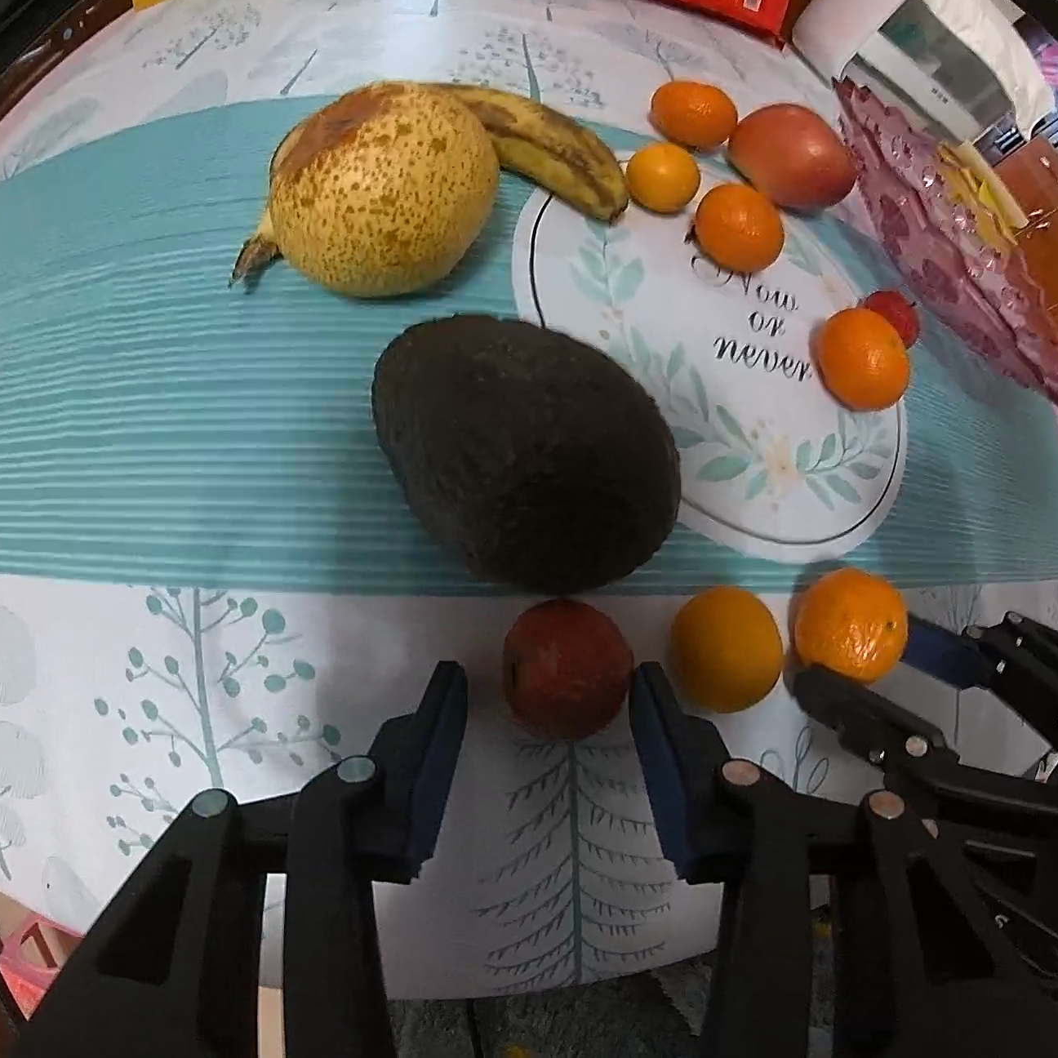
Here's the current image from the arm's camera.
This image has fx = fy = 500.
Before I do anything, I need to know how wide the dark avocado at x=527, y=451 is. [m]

I'd put it at 0.051 metres.

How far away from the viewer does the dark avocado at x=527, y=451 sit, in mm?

Depth: 86 millimetres.

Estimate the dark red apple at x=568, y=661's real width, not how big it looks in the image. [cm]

Somewhere near 2.8 centimetres.

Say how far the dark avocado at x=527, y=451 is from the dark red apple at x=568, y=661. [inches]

Around 1.7 inches, point to point.

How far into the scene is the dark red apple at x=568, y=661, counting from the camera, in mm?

Approximately 100 millimetres.

